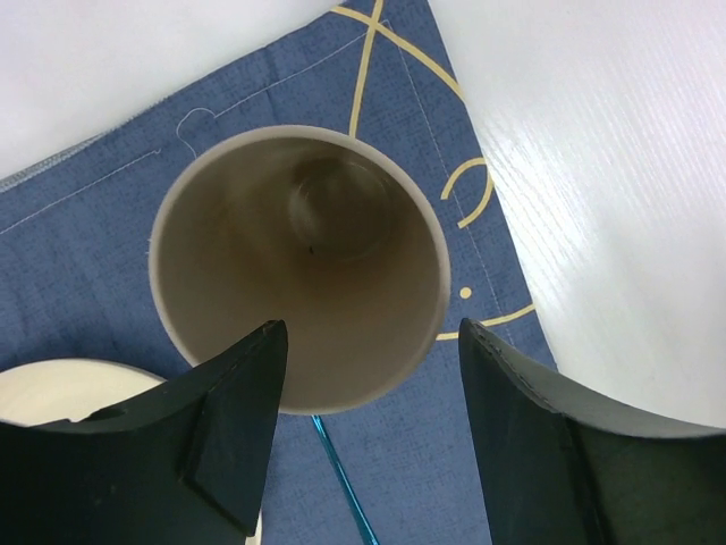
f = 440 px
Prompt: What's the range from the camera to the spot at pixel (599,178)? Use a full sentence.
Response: Relative to the camera, the spot at pixel (599,178) sits at a depth of 24.6 centimetres.

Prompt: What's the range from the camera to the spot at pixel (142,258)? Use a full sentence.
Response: Relative to the camera, the spot at pixel (142,258) sits at a depth of 25.1 centimetres.

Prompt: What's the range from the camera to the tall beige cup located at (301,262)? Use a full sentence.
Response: Relative to the camera, the tall beige cup located at (301,262) sits at a depth of 21.9 centimetres.

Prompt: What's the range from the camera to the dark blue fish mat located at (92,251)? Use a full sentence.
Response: Relative to the camera, the dark blue fish mat located at (92,251) sits at a depth of 25.0 centimetres.

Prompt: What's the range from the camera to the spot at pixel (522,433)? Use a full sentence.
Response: Relative to the camera, the spot at pixel (522,433) sits at a depth of 8.5 centimetres.

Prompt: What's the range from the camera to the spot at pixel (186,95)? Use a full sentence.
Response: Relative to the camera, the spot at pixel (186,95) sits at a depth of 23.4 centimetres.

